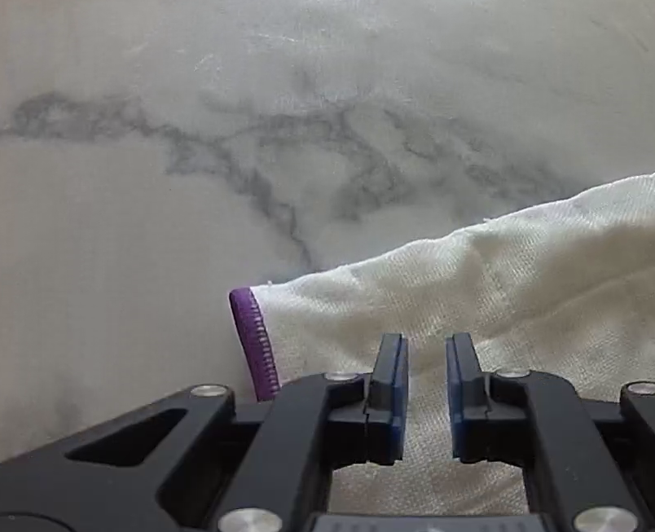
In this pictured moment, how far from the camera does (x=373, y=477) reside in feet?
0.602

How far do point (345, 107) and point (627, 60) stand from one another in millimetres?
171

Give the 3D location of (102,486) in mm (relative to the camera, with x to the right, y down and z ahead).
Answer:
(-29, 28, 69)

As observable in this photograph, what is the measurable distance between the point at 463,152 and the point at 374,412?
18.2 cm

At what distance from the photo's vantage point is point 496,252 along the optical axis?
223 mm

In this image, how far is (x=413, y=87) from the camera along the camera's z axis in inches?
11.10

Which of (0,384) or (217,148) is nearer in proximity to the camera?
(0,384)

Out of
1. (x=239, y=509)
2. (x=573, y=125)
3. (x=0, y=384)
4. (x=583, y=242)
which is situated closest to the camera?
(x=239, y=509)

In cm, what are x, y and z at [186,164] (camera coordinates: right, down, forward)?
(-6.1, -4.2, 25.4)

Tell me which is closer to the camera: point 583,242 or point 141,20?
point 583,242

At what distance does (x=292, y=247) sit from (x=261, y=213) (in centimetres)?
2.0

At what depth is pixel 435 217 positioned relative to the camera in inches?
9.49

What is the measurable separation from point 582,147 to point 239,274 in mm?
168

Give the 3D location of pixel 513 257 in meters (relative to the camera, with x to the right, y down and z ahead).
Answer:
(0.070, -0.003, 0.222)

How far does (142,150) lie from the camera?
0.258 m

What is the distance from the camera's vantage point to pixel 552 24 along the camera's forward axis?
317 mm

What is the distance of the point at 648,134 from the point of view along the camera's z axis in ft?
0.887

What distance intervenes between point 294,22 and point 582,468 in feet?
0.953

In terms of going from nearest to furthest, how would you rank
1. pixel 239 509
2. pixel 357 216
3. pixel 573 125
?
1. pixel 239 509
2. pixel 357 216
3. pixel 573 125

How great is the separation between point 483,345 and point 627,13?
10.33 inches

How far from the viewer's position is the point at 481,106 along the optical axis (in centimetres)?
27.7

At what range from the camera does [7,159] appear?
0.255 meters

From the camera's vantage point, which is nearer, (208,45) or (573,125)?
(573,125)
